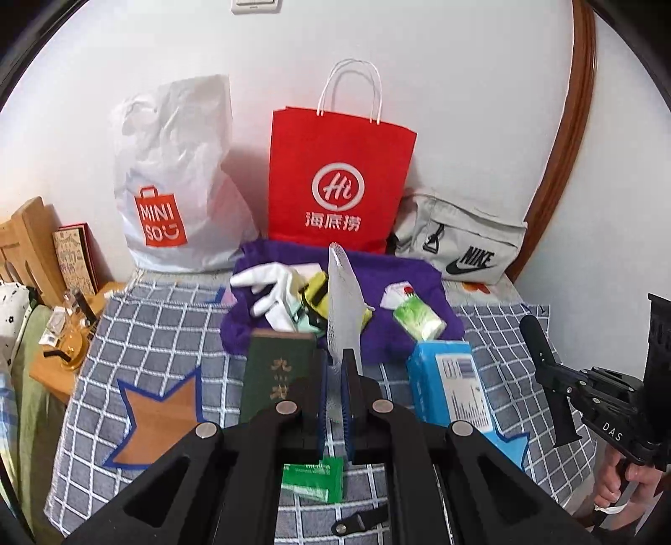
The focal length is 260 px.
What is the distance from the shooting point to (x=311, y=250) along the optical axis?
46.7 centimetres

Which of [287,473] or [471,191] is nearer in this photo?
[287,473]

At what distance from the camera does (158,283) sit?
37.9 centimetres

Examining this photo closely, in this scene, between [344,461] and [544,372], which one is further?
[344,461]

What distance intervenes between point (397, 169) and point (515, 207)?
0.468 m

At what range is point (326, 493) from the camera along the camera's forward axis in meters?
0.211

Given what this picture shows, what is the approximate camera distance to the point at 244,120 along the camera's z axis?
0.391 meters

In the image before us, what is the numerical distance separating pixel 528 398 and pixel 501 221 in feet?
1.222

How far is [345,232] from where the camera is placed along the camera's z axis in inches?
18.12

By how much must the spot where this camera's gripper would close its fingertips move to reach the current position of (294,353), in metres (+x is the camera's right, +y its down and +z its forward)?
(-0.041, 0.033, 0.146)

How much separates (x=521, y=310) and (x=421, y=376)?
0.404 m

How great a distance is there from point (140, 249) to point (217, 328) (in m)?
0.214

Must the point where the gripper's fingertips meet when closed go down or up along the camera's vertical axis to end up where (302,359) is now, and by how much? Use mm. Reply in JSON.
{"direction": "down", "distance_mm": 39}

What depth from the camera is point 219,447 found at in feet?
0.202

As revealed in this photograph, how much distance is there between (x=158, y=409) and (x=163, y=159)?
319 millimetres

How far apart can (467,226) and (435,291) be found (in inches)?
6.18

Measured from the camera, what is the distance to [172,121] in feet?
0.723

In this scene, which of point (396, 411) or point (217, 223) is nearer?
point (396, 411)

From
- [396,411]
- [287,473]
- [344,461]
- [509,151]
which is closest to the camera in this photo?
[396,411]

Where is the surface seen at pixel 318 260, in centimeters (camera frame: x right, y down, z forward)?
(-2.5, -5.6, 47.2)

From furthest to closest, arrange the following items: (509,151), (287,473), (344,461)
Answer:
(509,151) > (344,461) > (287,473)

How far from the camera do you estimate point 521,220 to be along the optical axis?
1.999ft

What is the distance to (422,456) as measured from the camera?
0.184ft

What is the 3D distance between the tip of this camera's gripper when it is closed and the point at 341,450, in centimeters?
19.6

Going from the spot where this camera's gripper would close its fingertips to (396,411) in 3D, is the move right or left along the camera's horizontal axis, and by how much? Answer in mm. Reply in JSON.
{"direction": "right", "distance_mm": 22}

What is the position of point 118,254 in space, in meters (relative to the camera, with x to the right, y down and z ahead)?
(-0.605, -0.106, 0.539)

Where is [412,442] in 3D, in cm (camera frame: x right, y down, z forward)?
(2.3, 4.3, 6.2)
